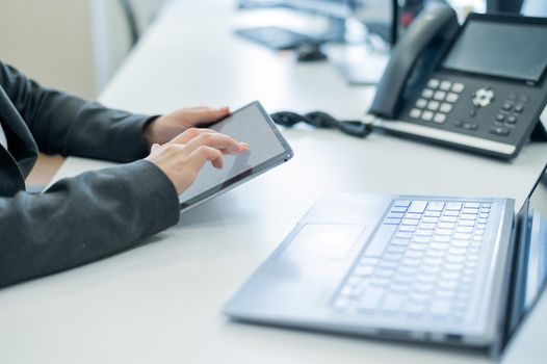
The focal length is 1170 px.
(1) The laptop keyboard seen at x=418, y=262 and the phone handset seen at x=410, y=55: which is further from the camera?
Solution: phone handset
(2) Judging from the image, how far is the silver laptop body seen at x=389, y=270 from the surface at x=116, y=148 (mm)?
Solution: 628
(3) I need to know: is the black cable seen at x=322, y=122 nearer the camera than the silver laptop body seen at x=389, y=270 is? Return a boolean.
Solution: false
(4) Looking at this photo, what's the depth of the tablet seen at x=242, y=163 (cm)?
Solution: 149.5
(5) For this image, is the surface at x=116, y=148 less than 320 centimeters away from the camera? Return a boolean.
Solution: true
